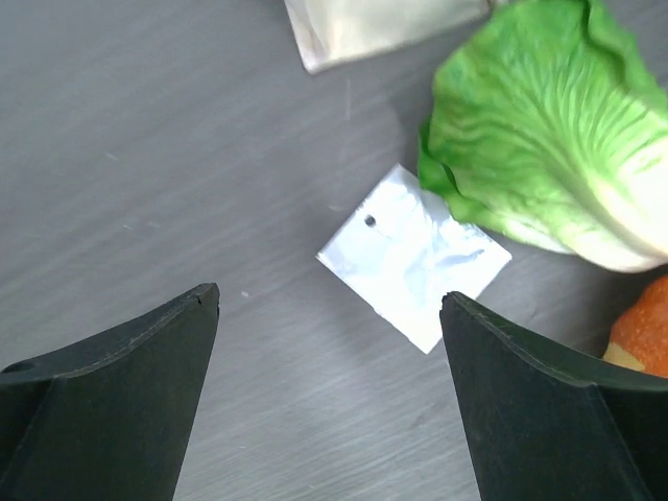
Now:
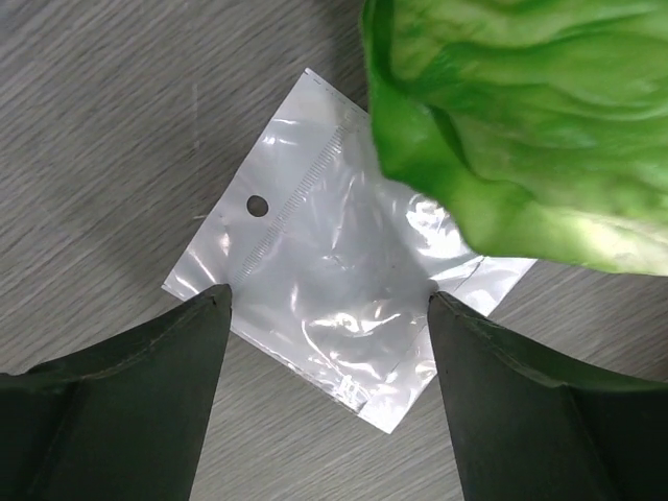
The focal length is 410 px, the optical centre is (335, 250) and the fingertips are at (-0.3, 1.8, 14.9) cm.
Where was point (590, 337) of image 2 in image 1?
[529, 304]
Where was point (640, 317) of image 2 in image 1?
[561, 293]
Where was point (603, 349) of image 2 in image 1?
[538, 312]
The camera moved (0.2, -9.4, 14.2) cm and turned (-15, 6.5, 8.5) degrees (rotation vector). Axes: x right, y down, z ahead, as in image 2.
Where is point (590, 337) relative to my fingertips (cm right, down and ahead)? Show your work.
Match in image 1: (529, 304)
Lens distortion: small
Without the rotation = (529, 304) rotated by (15, -6.5, -8.5) degrees = (474, 171)
Shift in y = 171 - 337 = -166 px
Pixels from centre = 171 - 250 = -79 px
Depth = (focal length * move down - pixels from centre * move ahead) / shift = (410 * (-9.4) - (-79) * 14.2) / (-166) = (-3854 - (-1121.8)) / (-166) = -2732.2 / (-166) = 16.5 cm
Right of the camera = (x - centre x) * depth / focal length = (590 - 335) * 16.5 / 410 = 10.3 cm
Down from the camera = (y - centre y) * depth / focal length = (337 - 250) * 16.5 / 410 = 3.5 cm
Offset = (right, down, depth) - fingertips = (10.3, 3.5, 16.5) - (-0.3, 1.8, 14.9) = (10.6, 1.7, 1.6) cm
Is that point where the fingertips would close? no
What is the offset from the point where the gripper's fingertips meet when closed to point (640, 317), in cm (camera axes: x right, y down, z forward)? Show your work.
Match in image 1: (561, 293)
Lens distortion: small
Without the rotation = (561, 293) rotated by (15, -6.5, -8.5) degrees = (503, 156)
Shift in y = 156 - 317 = -161 px
Pixels from centre = 156 - 250 = -94 px
Depth = (focal length * move down - pixels from centre * move ahead) / shift = (410 * (-9.4) - (-94) * 14.2) / (-161) = (-3854 - (-1334.8)) / (-161) = -2519.2 / (-161) = 15.6 cm
Right of the camera = (x - centre x) * depth / focal length = (640 - 335) * 15.6 / 410 = 11.6 cm
Down from the camera = (y - centre y) * depth / focal length = (317 - 250) * 15.6 / 410 = 2.5 cm
Offset = (right, down, depth) - fingertips = (11.6, 2.5, 15.6) - (-0.3, 1.8, 14.9) = (11.9, 0.7, 0.7) cm
Is that point where the fingertips would close? no
